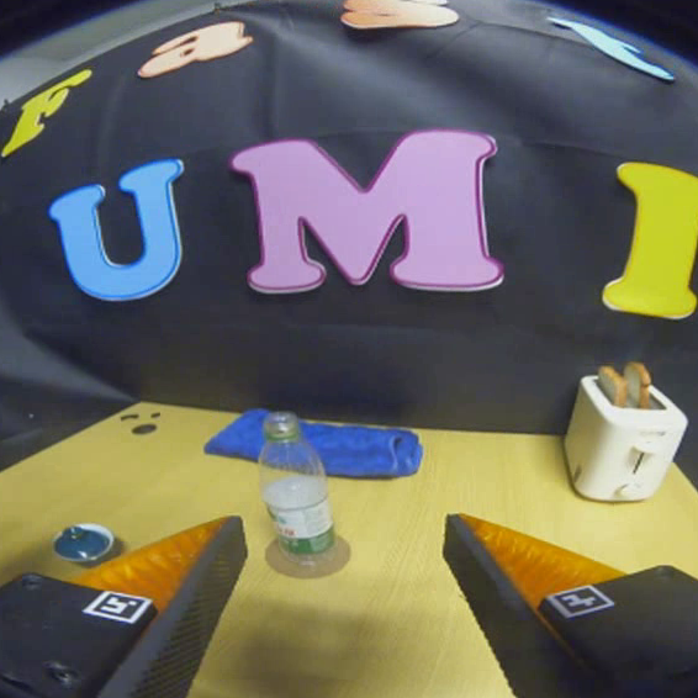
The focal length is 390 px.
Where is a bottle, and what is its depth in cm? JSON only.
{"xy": [291, 461], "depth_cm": 32.9}
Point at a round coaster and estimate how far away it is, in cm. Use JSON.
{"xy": [329, 562], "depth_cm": 40.3}
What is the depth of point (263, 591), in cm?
35.7
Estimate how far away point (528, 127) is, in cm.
40.3
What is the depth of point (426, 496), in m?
0.526
